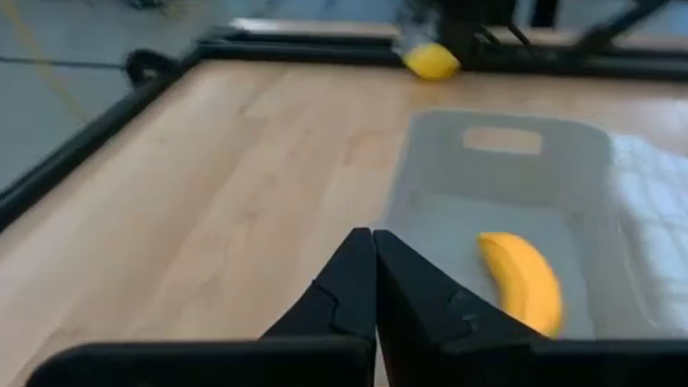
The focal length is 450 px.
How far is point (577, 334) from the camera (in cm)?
26.9
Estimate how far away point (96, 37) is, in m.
3.314
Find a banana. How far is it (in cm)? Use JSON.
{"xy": [522, 273], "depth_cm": 27.2}
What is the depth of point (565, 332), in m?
0.273
